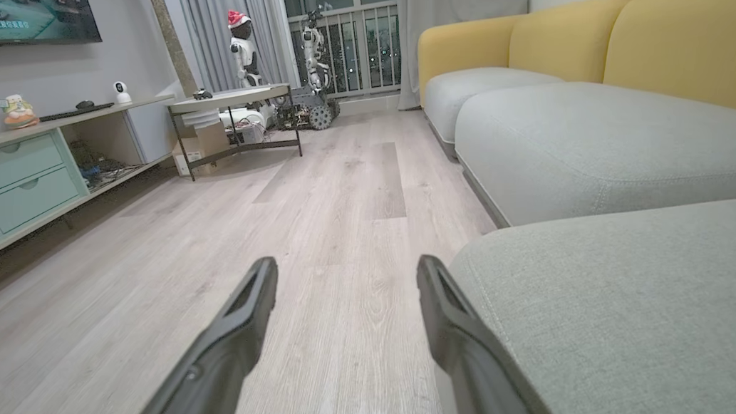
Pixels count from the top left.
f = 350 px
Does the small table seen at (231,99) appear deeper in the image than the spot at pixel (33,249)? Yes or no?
yes
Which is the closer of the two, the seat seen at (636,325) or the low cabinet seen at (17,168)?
the seat
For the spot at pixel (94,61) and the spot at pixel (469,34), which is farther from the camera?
the spot at pixel (469,34)
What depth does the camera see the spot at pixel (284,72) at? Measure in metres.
approx. 3.49m
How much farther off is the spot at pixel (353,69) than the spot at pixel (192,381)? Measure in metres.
approx. 3.64m
